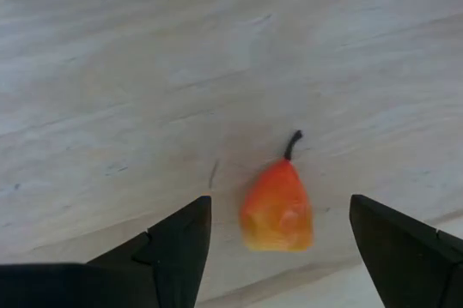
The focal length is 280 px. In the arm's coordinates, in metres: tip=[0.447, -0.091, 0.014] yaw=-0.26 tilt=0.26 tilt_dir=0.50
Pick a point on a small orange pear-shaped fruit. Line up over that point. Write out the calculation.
Small orange pear-shaped fruit: pixel (275, 212)
Spot straight below the gripper: (279, 205)
Offset right in the image ≈ -0.003 m
Offset up in the image ≈ -0.002 m
Image right, in the arm's axes = (cos(yaw), sin(yaw)) = (cos(-0.26), sin(-0.26)) = (0.966, -0.257)
Image up, in the arm's axes = (-sin(yaw), cos(yaw)) = (0.257, 0.966)
Move = offset right × image right + offset up × image up = -0.003 × (0.966, -0.257) + (-0.002) × (0.257, 0.966) = (-0.003, -0.001) m
Target = tip + move = (0.447, -0.091) + (-0.003, -0.001) = (0.444, -0.092) m
Distance to move = √((-0.003)² + (-0.001)²) = 0.003 m
Lined up to begin with (within 0.02 m)? 0.003 < 0.02, so yes
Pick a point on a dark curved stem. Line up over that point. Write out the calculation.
Dark curved stem: pixel (298, 135)
Spot straight below the gripper: (279, 205)
Offset right in the image ≈ 0.014 m
Offset up in the image ≈ 0.025 m
Image right, in the arm's axes = (cos(yaw), sin(yaw)) = (cos(-0.26), sin(-0.26)) = (0.966, -0.257)
Image up, in the arm's axes = (-sin(yaw), cos(yaw)) = (0.257, 0.966)
Move = offset right × image right + offset up × image up = 0.014 × (0.966, -0.257) + 0.025 × (0.257, 0.966) = (0.020, 0.021) m
Target = tip + move = (0.447, -0.091) + (0.020, 0.021) = (0.467, -0.070) m
Distance to move = √(0.020² + 0.021²) = 0.029 m
Lined up to begin with (within 0.02 m)? 0.029 ≥ 0.02, so no
